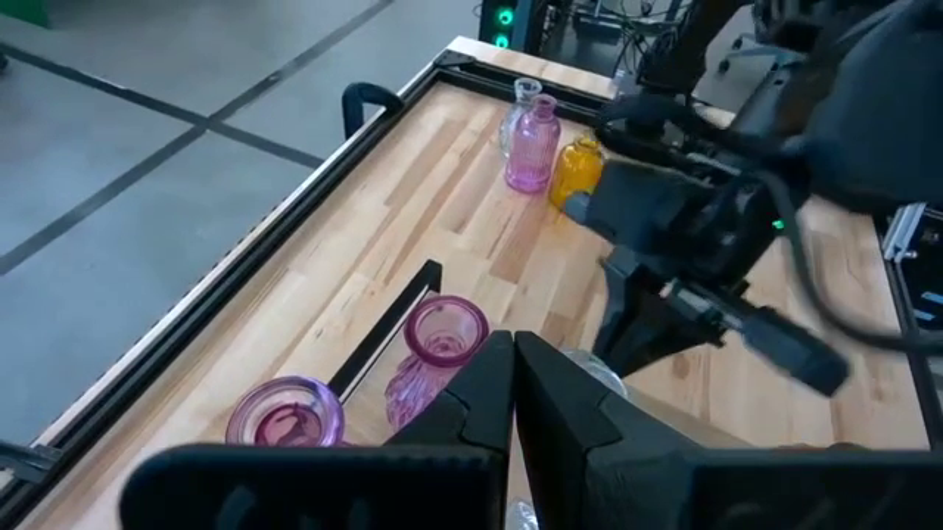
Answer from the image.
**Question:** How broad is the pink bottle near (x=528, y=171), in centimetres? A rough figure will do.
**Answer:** About 6 centimetres

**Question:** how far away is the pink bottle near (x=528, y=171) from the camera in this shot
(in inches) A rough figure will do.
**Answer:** About 26 inches

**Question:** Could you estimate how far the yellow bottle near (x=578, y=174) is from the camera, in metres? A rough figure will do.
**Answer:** About 0.61 metres

